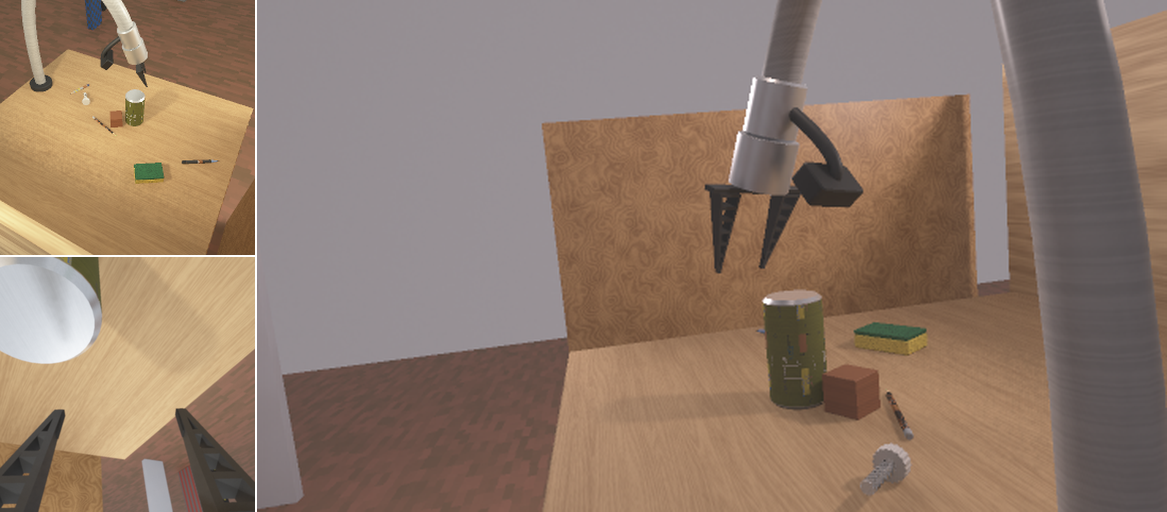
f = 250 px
By my estimate, the can at (35, 305) is 4.7 inches from the camera.
Point (228, 405) is at a depth of 82.9 inches.
Between point (150, 464) and point (27, 393), the one that lies farther from the camera is point (150, 464).
In camera coordinates, point (253, 315) has a depth of 11.4 inches.
